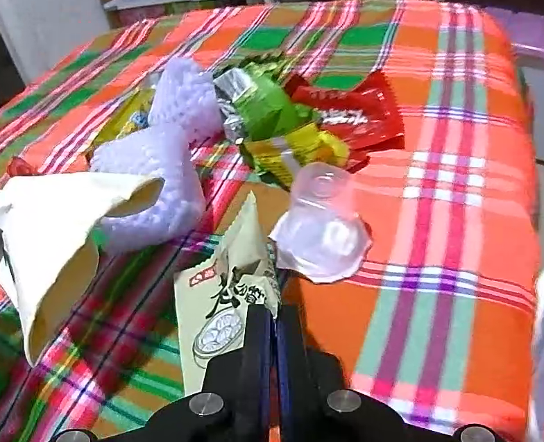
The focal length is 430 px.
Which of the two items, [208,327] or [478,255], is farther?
[478,255]

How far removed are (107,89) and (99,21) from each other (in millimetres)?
1214

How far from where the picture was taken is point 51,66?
1318mm

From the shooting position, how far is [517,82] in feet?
0.99

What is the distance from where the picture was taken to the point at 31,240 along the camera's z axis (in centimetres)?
14.5

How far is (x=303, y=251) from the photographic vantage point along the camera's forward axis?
19.3 cm

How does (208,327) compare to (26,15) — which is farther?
(26,15)

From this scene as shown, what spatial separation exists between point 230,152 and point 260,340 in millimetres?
195

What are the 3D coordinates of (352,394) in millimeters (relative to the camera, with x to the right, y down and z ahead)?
(16, 35, 81)

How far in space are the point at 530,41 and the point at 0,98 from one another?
233.4cm

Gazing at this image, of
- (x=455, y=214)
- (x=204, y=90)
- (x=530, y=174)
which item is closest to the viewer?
(x=455, y=214)

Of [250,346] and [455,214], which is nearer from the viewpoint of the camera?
[250,346]

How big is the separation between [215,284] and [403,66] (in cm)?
25.6

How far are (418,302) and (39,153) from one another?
34.4 centimetres

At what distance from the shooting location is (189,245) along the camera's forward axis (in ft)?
0.74

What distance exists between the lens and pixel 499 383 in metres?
0.14

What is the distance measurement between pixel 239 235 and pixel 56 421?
0.393 ft

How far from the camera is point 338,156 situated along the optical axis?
224mm

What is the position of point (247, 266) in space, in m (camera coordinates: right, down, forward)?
(-0.009, 0.016, 0.150)

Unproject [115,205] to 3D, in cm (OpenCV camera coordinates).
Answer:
(-5.6, -0.5, 14.6)

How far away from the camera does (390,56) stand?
1.124 ft

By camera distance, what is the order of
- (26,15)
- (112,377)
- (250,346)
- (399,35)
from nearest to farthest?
(250,346) < (112,377) < (399,35) < (26,15)

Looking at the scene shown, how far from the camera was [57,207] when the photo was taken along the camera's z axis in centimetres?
15.1
